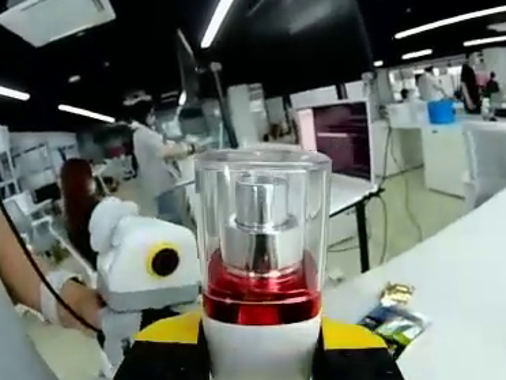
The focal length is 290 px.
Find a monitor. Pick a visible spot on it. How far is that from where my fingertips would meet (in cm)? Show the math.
Where the fingertips would meet: at (282, 304), depth ≈ 12.8 cm
Monitor: at (332, 130), depth ≈ 83.3 cm
Forward = object depth − fingertip depth = 83.3 − 12.8 = 70.5 cm
Right of the fingertips ≈ 20.9 cm
Down from the fingertips ≈ -22.4 cm
Distance = √(forward² + right² + down²) = √(70.5² + 20.9² + (-22.4)²) = 76.9 cm
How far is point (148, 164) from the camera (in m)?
2.185
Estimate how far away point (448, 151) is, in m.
2.467
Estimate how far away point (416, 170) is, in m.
3.683
